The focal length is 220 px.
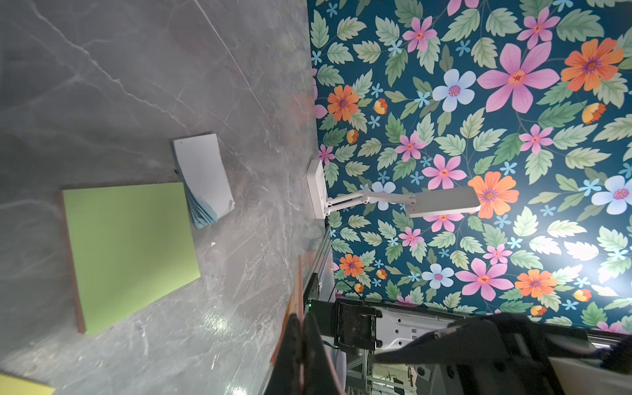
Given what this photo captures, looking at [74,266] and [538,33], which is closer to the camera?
[74,266]

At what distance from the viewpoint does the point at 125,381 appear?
0.471ft

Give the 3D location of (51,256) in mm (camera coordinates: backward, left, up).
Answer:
(-111, 128, -27)

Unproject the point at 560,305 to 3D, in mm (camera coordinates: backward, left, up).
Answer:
(-636, -738, -288)

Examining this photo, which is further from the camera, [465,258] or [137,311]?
[465,258]

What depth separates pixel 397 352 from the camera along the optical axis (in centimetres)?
13.1

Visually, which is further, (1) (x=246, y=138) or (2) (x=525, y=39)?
(2) (x=525, y=39)

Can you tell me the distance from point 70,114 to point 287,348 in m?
0.156

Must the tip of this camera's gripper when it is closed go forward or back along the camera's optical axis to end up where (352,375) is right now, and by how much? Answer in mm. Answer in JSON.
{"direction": "back", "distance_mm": 32}

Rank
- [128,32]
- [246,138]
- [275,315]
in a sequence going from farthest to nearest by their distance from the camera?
[275,315] > [246,138] > [128,32]

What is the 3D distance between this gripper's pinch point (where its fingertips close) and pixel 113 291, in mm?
126

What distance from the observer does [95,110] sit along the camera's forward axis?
129 millimetres

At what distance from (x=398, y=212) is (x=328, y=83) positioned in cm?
41.7

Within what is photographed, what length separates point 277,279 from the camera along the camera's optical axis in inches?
14.39

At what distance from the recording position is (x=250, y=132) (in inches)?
11.31

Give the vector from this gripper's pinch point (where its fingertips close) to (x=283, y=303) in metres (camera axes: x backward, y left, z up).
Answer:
(-0.293, 0.039, -0.121)

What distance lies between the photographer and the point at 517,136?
0.530 metres

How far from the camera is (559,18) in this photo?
0.441 meters

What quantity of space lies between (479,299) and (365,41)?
79.8 cm

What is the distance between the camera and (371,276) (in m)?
0.795

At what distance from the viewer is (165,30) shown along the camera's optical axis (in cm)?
17.1

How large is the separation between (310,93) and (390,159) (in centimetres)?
28.8

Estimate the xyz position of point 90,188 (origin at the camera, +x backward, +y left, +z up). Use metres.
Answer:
(-0.126, 0.123, 0.006)

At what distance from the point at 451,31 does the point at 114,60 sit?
64.0 cm

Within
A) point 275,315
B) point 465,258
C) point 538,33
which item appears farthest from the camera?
point 465,258

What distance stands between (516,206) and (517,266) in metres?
0.178

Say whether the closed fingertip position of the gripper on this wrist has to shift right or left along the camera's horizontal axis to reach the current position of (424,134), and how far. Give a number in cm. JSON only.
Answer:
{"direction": "right", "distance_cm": 31.9}
